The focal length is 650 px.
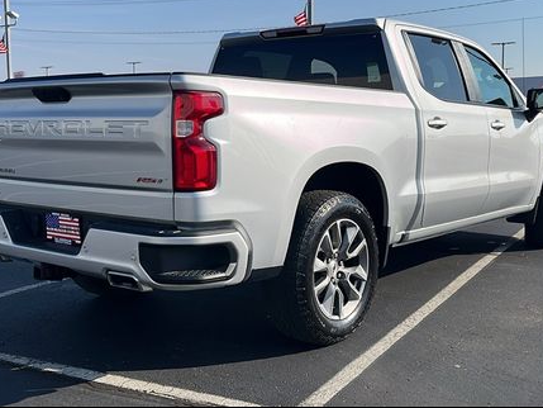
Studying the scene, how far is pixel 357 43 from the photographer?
4.78 metres

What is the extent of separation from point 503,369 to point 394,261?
101 inches

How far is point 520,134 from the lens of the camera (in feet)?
19.2

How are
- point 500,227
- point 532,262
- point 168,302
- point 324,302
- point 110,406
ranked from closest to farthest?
1. point 110,406
2. point 324,302
3. point 168,302
4. point 532,262
5. point 500,227

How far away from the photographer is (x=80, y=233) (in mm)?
3504

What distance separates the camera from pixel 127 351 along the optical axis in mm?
3939

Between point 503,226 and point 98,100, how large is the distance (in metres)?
6.27

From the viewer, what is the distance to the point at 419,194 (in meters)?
4.55

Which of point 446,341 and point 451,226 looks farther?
point 451,226

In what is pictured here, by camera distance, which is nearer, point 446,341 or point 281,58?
point 446,341

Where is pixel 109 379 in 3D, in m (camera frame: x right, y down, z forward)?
(-0.87, 0.94, 3.53)

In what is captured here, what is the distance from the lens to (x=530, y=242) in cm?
671

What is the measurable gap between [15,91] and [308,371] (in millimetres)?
2358

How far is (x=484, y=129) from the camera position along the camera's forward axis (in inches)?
208

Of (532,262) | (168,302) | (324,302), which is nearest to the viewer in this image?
(324,302)

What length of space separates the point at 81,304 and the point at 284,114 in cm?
245

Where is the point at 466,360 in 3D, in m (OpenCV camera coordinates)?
(1.11, 0.89, 3.71)

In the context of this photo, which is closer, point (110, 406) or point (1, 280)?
point (110, 406)

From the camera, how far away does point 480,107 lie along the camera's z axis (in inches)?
208

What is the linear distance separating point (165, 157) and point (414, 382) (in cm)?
174

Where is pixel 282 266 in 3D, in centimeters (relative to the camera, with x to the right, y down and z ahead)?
(6, 34, 357)

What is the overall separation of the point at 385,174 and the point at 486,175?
5.08 ft

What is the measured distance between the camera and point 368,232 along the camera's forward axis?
4.07m
